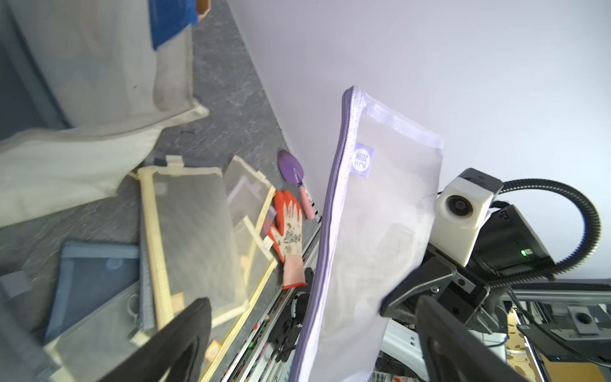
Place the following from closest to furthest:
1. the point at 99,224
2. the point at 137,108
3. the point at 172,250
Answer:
the point at 137,108 → the point at 99,224 → the point at 172,250

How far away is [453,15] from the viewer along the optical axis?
1.432 feet

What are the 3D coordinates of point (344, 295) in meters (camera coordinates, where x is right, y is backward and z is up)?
(0.024, -0.141, -0.066)

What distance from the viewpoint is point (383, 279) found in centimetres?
15.7

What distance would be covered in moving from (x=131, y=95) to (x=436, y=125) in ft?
1.909

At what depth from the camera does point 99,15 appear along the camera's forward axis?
0.200 m

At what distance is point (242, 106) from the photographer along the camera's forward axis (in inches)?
19.83

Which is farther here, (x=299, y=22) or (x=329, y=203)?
(x=299, y=22)

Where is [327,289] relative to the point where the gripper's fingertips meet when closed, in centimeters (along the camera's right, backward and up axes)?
(1.2, -3.9, -0.9)

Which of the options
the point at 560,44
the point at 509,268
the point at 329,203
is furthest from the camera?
the point at 560,44

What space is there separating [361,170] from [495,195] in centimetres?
10.3

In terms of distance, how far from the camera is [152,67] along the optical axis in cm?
15.3

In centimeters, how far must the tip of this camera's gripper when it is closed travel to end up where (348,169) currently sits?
7.2

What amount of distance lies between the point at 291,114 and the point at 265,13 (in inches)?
9.55

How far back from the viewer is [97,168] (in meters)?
0.203

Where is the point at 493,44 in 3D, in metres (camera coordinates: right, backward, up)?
(0.374, -0.433, 0.271)

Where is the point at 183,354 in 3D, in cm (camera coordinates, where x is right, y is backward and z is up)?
(-4.6, -8.0, -5.8)

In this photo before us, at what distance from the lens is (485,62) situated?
448 mm

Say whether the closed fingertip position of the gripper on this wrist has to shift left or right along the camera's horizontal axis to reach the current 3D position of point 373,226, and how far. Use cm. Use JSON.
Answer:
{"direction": "right", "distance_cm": 4.4}

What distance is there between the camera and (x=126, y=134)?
5.86 inches

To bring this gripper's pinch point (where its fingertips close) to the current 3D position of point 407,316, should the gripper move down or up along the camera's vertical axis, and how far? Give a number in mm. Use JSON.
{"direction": "down", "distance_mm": 43}

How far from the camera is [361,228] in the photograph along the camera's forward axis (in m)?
0.142

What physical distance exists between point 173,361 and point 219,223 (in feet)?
1.099

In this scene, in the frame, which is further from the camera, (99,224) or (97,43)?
(99,224)

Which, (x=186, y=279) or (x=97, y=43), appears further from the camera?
(x=186, y=279)

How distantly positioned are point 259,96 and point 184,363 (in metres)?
0.566

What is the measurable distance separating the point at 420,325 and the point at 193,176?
1.236ft
